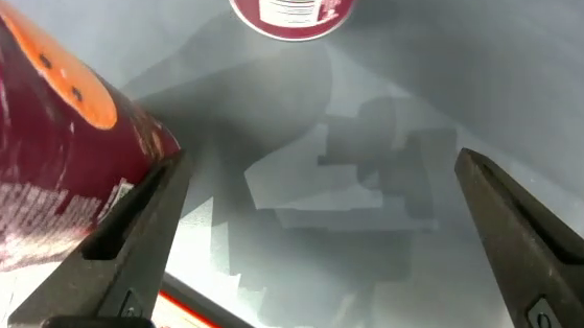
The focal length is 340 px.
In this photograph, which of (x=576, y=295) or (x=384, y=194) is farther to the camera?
(x=384, y=194)

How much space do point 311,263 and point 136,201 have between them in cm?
8.6

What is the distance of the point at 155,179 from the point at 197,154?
0.057 meters

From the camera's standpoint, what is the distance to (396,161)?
170mm

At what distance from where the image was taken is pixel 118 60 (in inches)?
6.93

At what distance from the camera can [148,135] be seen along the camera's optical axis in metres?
0.117

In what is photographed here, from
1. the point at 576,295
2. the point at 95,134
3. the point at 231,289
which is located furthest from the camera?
the point at 231,289

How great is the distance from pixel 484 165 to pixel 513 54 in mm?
113

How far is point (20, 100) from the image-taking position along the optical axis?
0.215ft

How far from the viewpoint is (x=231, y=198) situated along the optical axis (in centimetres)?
16.0

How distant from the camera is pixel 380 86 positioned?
178 millimetres

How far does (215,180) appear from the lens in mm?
162

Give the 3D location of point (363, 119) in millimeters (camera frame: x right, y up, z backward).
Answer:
(36, 22, -173)

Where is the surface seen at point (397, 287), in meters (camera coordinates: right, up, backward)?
(0.049, -0.058, -0.157)

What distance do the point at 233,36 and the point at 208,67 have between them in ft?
0.071

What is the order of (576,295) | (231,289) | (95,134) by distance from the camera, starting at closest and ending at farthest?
(576,295) → (95,134) → (231,289)

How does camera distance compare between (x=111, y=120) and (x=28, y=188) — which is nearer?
(x=28, y=188)

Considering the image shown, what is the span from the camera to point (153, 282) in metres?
0.095

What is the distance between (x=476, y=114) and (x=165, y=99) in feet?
0.522

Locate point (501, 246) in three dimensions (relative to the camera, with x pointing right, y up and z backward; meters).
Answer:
(0.060, -0.023, -0.096)

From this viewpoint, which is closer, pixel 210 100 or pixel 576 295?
pixel 576 295

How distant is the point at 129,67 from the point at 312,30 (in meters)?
0.094

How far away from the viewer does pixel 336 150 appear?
0.168 metres
